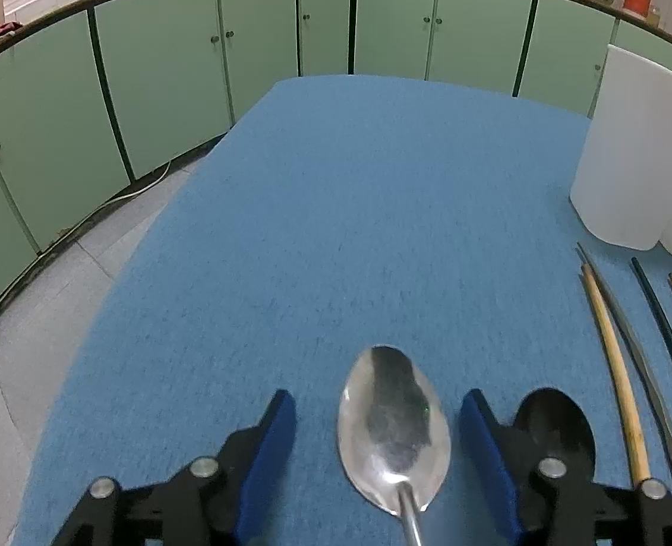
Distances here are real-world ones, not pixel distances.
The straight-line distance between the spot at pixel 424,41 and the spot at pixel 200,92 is 112.8 cm.
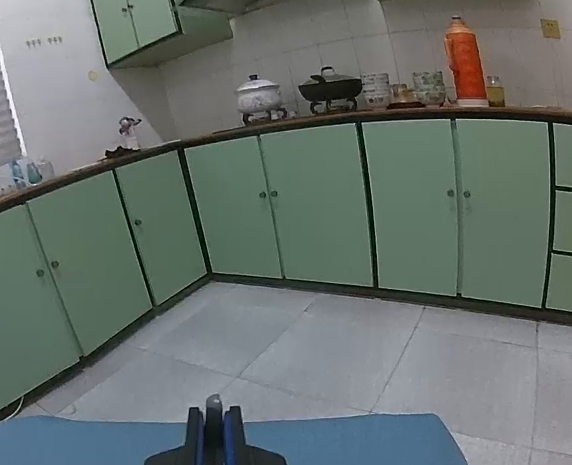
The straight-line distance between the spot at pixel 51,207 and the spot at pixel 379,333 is 137.2 cm.
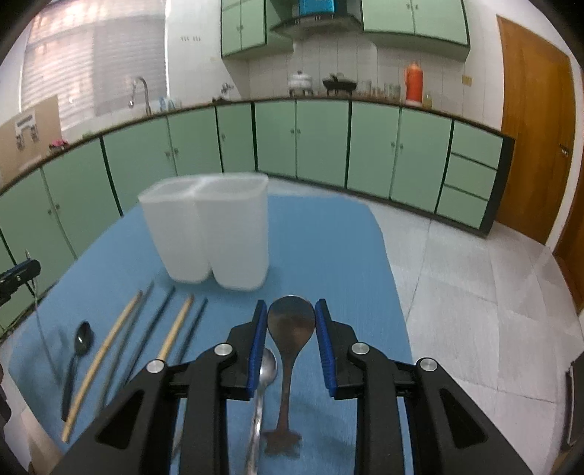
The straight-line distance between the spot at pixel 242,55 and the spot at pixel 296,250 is 265.5 cm.
